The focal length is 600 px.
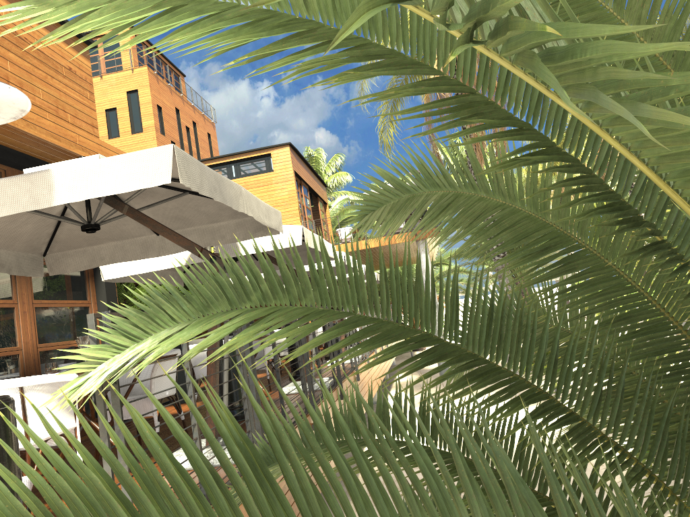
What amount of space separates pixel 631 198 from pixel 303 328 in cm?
90

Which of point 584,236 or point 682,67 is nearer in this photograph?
point 682,67

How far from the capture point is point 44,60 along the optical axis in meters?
6.73

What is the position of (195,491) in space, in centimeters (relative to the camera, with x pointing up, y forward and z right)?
(-36, 89, -22)

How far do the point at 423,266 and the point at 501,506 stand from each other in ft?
64.9

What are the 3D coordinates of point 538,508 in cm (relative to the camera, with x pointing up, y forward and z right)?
(-46, 106, 34)

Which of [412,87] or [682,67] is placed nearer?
[412,87]

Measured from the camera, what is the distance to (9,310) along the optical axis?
5692 mm

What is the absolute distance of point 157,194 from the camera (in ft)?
16.4

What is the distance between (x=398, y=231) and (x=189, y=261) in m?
16.2

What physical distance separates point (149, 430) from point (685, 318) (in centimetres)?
163

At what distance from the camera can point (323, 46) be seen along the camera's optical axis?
4.52 feet

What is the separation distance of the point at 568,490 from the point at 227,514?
2.08ft

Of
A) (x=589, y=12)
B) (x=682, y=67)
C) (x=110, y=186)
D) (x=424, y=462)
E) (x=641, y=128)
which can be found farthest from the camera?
(x=110, y=186)

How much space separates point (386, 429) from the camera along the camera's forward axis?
1.06m

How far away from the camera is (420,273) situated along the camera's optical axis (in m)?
1.86

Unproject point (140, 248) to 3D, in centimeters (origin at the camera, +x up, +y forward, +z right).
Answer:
(-1, 567, -194)

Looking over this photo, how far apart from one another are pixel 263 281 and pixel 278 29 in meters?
0.85

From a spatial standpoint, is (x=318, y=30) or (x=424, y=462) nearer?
(x=424, y=462)

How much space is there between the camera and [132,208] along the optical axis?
4426 mm

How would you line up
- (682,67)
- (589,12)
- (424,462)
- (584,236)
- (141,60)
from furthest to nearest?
1. (141,60)
2. (584,236)
3. (589,12)
4. (682,67)
5. (424,462)

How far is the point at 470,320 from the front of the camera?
1748 mm

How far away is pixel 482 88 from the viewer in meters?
1.44
